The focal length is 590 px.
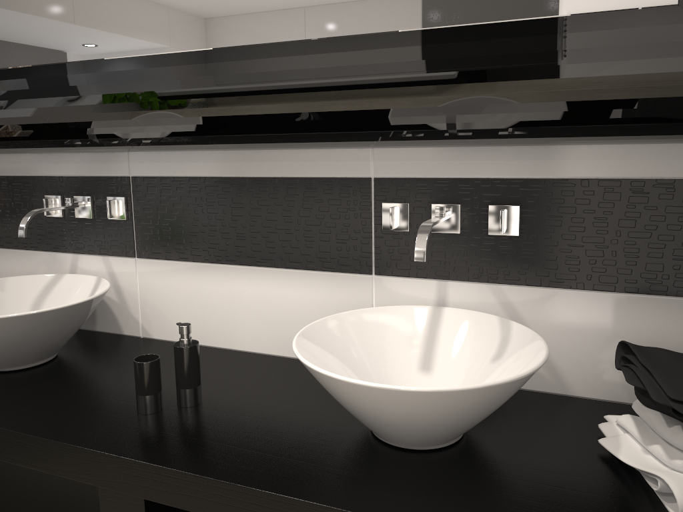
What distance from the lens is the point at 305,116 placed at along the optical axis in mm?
1466

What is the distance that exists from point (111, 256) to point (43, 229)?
32cm

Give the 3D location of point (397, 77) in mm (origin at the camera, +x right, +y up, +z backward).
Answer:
(125, 357, -1327)

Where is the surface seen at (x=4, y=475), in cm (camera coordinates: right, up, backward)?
(-123, -88, -216)

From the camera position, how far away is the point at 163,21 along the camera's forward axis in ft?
5.00

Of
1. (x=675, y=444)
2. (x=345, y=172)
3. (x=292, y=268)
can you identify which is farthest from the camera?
(x=292, y=268)

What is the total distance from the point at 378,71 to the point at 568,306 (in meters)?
0.75

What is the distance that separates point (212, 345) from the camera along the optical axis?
194 centimetres

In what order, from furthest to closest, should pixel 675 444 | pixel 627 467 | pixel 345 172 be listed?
pixel 345 172 > pixel 627 467 > pixel 675 444

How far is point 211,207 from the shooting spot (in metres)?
1.86

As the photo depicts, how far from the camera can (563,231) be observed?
147 centimetres

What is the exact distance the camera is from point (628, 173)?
54.9 inches

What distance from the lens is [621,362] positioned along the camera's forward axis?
1.33 metres

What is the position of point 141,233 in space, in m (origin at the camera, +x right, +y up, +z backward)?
(-0.67, 0.01, -1.99)

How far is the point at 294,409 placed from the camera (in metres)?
1.47

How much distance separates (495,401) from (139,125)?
1.20 metres

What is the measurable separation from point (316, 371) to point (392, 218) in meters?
0.56

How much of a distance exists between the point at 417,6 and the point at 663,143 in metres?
0.63

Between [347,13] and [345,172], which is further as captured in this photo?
[345,172]

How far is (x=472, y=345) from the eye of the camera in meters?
1.48

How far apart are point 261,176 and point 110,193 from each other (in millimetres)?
595

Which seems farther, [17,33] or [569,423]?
[17,33]

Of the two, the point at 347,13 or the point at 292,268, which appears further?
the point at 292,268
